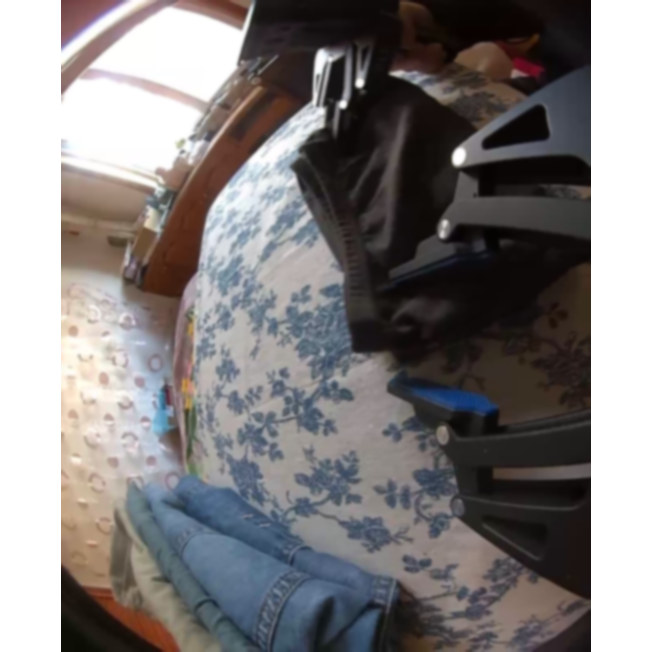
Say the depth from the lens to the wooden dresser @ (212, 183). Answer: About 45.7 in
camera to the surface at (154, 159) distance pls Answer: About 44.4 in
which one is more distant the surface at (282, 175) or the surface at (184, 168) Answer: The surface at (184, 168)
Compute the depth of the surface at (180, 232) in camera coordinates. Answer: About 54.8 in
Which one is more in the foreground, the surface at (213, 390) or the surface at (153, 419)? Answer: The surface at (213, 390)
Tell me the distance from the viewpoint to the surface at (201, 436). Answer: About 10.9 in
